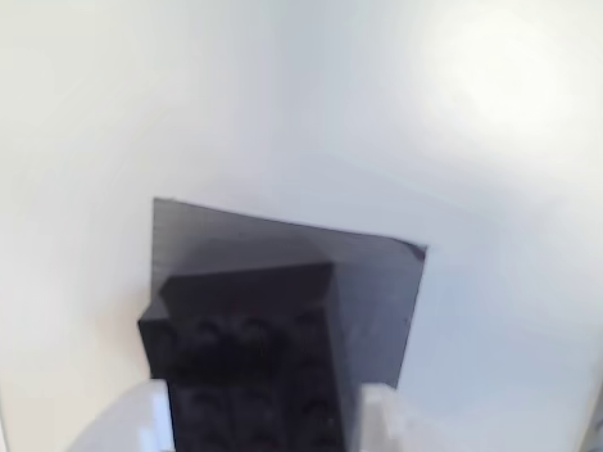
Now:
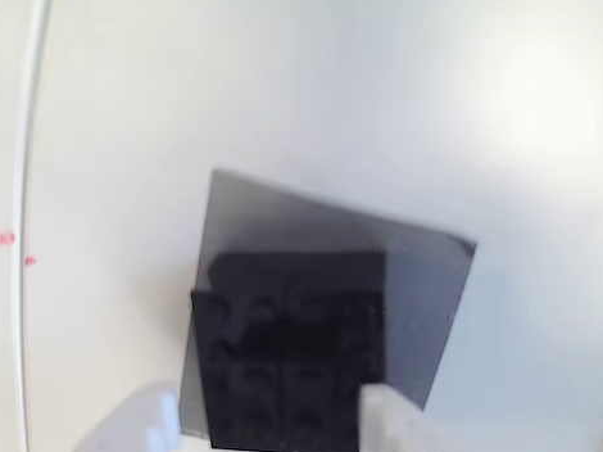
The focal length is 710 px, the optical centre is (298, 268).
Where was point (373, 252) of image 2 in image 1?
[322, 264]
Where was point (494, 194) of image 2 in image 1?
[442, 195]
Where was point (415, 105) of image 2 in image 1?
[351, 112]
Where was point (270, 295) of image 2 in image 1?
[218, 321]
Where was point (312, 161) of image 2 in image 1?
[251, 177]
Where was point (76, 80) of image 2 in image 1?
[12, 116]
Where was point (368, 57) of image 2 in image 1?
[299, 66]
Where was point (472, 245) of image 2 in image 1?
[423, 249]
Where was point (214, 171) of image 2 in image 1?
[155, 200]
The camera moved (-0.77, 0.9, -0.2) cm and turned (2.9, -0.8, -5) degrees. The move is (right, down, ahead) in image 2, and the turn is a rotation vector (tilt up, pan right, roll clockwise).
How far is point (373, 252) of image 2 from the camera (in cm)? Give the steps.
Match in image 1: (322, 264)
Lens distortion: small
Without the rotation = (322, 264) rotated by (-2.9, 0.8, 5) degrees = (331, 302)
Disparity in y = 302 − 252 = 50 px
Pixels from centre = 302 − 268 = 34 px
Depth = (focal length × move down − pixels from centre × move ahead) / disparity = (710 × 0.9 − 34 × (-0.2)) / 50 = (639 − (-6.8)) / 50 = 645.8 / 50 = 12.9 cm
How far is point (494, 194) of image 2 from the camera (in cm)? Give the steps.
Match in image 1: (442, 195)
Lens distortion: too large to triangulate
Depth by eye ≈ 12.2 cm
